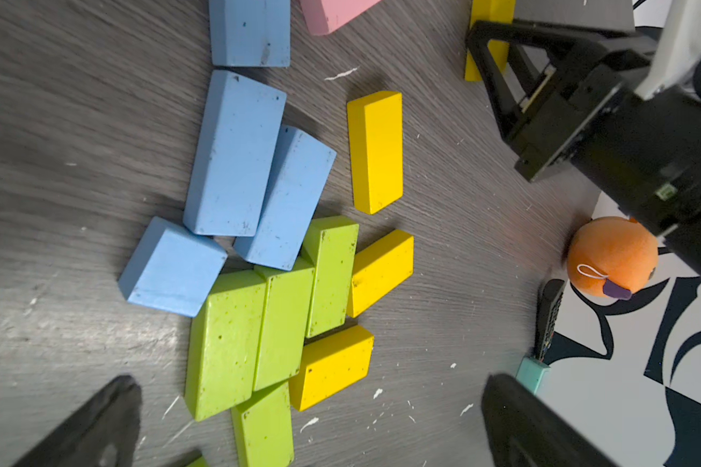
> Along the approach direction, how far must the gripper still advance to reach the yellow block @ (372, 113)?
5.0 inches
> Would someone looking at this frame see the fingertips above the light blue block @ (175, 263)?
no
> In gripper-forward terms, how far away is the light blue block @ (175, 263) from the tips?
2.0 inches
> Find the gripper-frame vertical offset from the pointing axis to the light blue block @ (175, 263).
up 0.1 inches
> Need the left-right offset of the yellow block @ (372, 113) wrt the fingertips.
right 1.4 inches
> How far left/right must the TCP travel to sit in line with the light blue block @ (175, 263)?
left 2.0 inches
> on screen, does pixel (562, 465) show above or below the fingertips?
below
